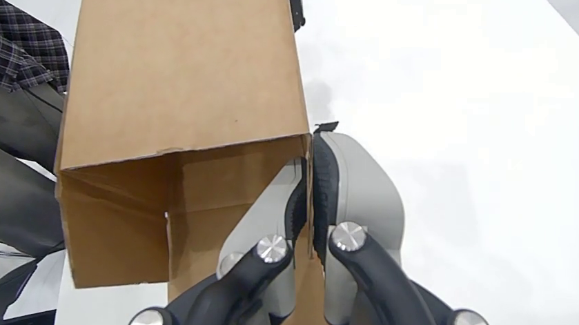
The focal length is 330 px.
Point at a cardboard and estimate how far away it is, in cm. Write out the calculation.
Pixel: (185, 110)
Edge pixels: (59, 148), (305, 109)
Size in the image = sqrt((305 - 59)^2 + (148 - 109)^2) = 249 px
Real size: about 8.3 cm
Distance from the camera = focal length * real size / size in the image = 330 * 8.3 / 249 = 11.0 cm
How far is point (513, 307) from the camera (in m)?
0.234
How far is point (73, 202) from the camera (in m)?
0.113
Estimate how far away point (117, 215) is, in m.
0.135
